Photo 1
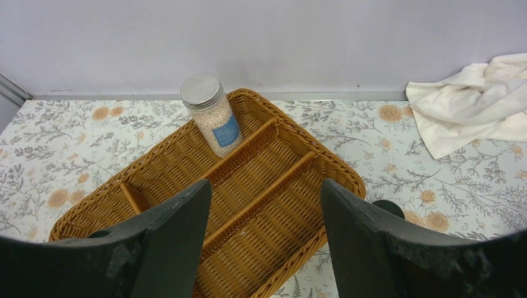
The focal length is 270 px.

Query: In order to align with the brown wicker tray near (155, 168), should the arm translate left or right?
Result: left
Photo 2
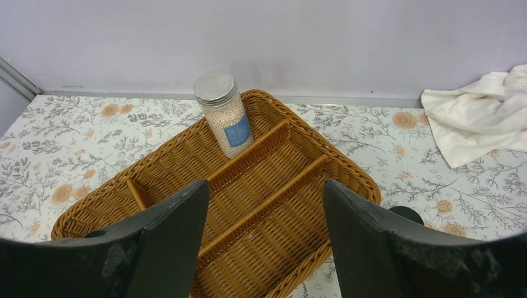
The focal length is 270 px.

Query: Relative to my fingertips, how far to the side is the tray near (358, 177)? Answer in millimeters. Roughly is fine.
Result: 126 millimetres to the right
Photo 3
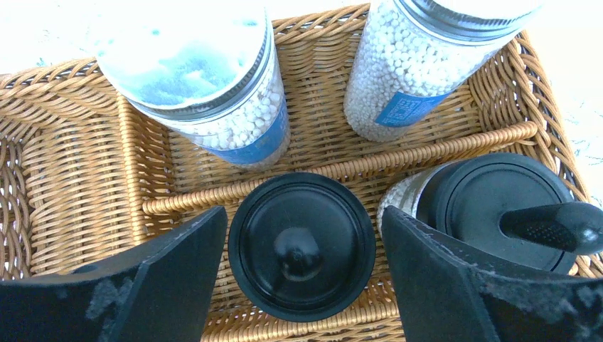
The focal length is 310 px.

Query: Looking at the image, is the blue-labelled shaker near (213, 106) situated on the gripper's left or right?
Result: left
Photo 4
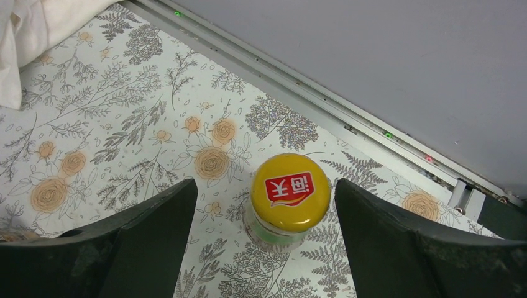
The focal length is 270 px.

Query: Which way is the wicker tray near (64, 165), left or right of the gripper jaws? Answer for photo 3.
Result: left
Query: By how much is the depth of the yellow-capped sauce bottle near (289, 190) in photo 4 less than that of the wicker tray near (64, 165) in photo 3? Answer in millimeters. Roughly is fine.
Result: 135 millimetres
